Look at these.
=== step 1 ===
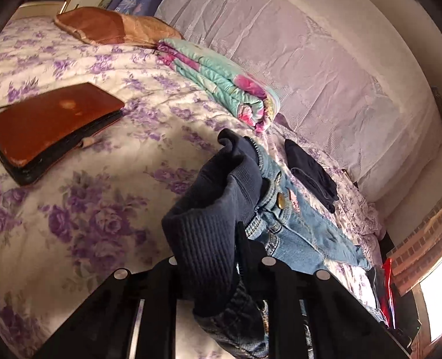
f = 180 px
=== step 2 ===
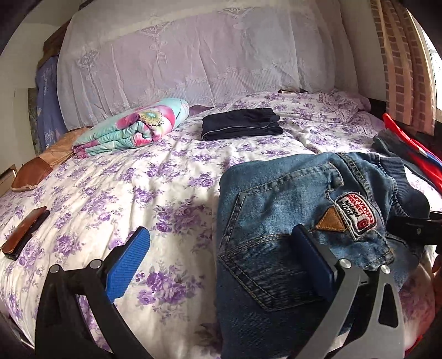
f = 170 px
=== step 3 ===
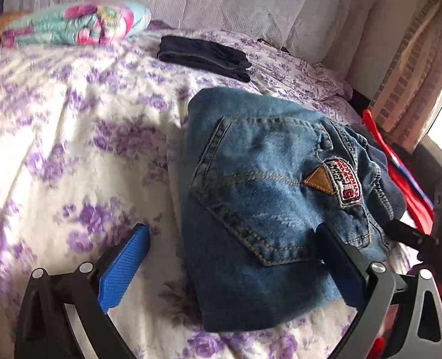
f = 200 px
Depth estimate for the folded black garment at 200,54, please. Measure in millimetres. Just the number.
451

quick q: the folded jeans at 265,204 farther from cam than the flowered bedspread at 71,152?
no

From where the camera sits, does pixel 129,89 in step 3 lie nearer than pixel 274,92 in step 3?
yes

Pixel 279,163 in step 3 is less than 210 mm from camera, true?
yes

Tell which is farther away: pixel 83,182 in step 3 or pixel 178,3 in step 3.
pixel 178,3 in step 3

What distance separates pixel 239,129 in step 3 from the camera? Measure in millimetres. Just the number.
138

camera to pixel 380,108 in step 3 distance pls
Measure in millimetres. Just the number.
603

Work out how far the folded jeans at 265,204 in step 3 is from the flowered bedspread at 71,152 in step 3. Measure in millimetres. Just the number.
155

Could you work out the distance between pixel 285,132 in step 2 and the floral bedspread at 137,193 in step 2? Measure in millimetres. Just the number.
471

